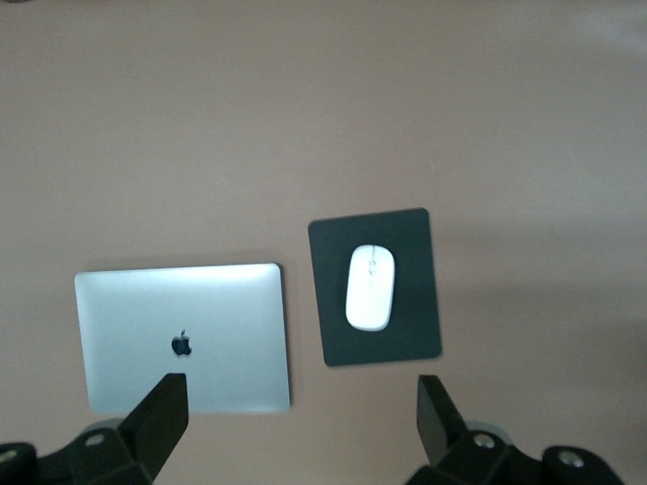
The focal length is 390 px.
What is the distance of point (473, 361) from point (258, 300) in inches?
12.13

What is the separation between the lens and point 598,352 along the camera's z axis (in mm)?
522

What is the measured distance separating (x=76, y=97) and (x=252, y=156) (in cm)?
26.7

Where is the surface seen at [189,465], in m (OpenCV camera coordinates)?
(-0.206, 0.328, 0.583)

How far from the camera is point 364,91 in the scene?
0.517 metres

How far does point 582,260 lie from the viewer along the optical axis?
1.684ft

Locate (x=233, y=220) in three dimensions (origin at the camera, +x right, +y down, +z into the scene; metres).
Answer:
(-0.130, -0.036, 0.546)

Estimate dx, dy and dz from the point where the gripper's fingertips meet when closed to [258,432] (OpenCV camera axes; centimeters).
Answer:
(-9.0, 21.0, 40.5)

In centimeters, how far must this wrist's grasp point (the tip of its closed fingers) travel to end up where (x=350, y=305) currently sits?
36.9

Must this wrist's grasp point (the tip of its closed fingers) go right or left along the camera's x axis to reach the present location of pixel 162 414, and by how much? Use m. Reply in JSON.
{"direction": "left", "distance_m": 0.044}

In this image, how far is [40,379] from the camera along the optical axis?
590 mm

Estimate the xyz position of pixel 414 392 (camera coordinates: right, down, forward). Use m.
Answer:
(0.124, 0.204, 0.547)

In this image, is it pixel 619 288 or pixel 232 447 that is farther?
pixel 232 447

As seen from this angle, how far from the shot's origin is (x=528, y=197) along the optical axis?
0.512m

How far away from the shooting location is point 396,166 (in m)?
0.522

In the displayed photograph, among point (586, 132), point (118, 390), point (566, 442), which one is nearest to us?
point (586, 132)

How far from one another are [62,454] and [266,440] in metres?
0.518

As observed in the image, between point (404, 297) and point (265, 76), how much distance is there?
35.4 cm

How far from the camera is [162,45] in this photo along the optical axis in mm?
534

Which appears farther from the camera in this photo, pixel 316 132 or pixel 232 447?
pixel 232 447

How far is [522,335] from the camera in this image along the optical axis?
0.528 meters

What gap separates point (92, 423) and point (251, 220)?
397 millimetres

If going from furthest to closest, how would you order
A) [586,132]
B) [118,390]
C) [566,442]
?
[118,390], [566,442], [586,132]

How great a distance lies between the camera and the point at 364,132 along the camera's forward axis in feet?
1.712

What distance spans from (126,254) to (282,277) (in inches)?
9.04

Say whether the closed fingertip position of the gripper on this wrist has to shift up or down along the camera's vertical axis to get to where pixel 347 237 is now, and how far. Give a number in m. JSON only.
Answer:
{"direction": "up", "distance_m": 0.074}
